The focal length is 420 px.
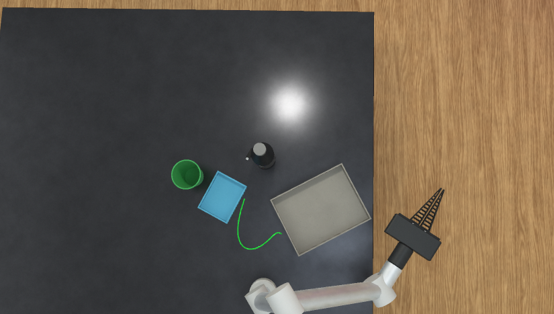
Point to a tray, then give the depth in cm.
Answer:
(320,209), 118.9 cm

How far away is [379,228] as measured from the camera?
1.807 metres

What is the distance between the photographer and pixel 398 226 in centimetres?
104.7

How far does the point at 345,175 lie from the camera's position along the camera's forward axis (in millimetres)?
1198

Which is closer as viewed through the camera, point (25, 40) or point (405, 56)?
point (25, 40)

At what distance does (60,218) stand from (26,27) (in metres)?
0.600

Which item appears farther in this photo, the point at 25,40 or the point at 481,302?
the point at 481,302

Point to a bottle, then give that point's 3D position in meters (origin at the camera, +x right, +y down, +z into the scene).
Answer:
(263, 155), at (-0.033, -0.003, 1.011)

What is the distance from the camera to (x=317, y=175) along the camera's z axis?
117.5 cm

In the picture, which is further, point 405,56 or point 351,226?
point 405,56

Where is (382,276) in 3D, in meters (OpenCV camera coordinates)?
(0.258, 0.292, 1.020)

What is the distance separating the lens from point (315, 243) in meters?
1.179

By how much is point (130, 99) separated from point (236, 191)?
425mm

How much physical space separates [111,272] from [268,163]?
0.564m

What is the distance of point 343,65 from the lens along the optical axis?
4.061 feet

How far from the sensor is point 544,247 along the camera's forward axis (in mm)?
1774

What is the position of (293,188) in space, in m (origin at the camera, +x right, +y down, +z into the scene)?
(0.047, 0.089, 1.173)

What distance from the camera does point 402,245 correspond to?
1032mm

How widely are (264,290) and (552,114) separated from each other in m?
1.565
